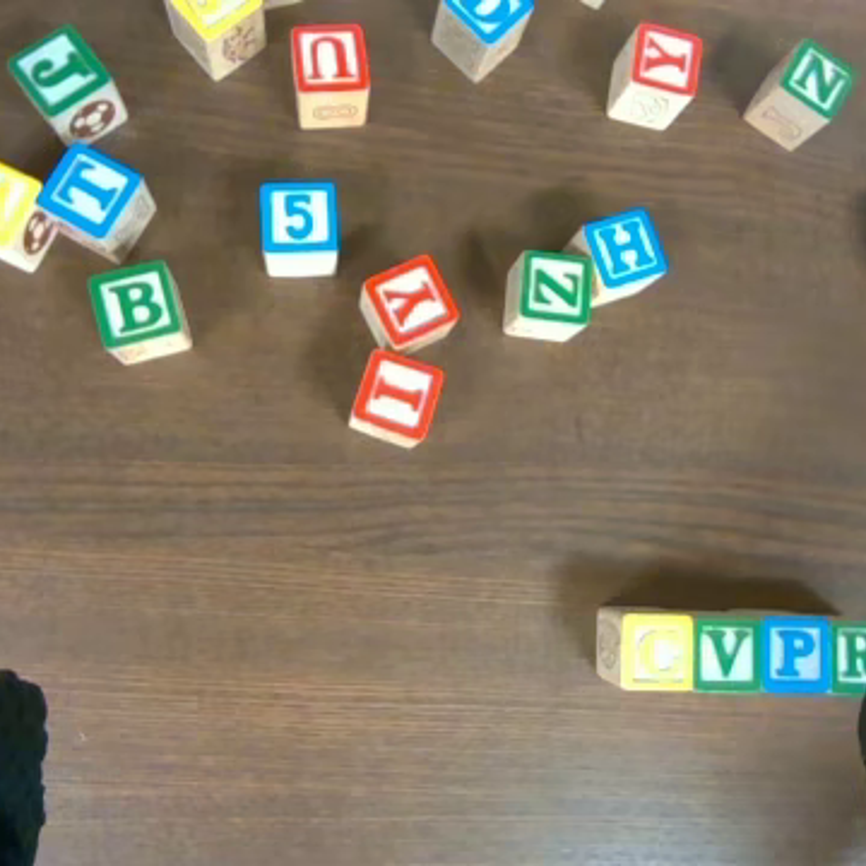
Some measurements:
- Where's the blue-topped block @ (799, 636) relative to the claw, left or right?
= right
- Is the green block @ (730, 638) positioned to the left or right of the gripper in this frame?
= right
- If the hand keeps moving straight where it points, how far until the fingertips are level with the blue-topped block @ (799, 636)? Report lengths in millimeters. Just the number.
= 183
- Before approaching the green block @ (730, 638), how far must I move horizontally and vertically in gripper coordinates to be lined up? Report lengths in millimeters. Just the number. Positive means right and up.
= (124, -143)
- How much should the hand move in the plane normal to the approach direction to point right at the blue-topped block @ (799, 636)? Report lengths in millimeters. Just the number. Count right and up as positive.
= (155, -145)
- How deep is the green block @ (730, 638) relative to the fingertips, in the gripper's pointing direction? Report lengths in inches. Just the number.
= 7.1
